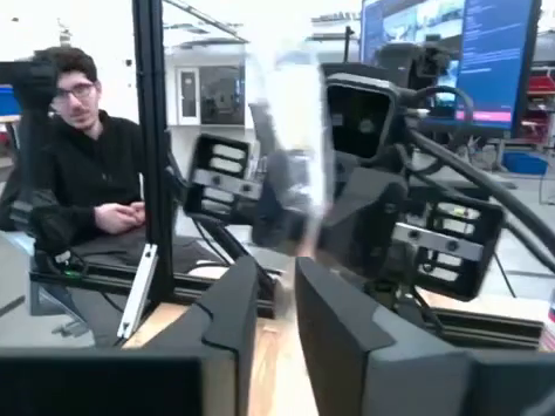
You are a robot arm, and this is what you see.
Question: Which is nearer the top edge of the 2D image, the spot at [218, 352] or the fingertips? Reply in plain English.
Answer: The fingertips are closer to the top edge than the spot at [218, 352].

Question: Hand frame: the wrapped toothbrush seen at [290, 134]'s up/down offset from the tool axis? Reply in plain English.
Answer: In the wrist view, the vertical jog that puts the tool tip in line with the wrapped toothbrush seen at [290, 134] is 31 mm up.

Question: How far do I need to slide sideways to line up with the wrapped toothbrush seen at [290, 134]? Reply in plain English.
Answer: To be in line with the wrapped toothbrush seen at [290, 134], the fingertips should slide 9 mm right.

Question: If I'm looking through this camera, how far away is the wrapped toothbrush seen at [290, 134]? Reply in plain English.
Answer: The camera's distance to the wrapped toothbrush seen at [290, 134] comes out to 141 mm.

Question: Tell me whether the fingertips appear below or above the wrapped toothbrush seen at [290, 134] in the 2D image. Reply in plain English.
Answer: The fingertips appear below the wrapped toothbrush seen at [290, 134] in the 2D image.

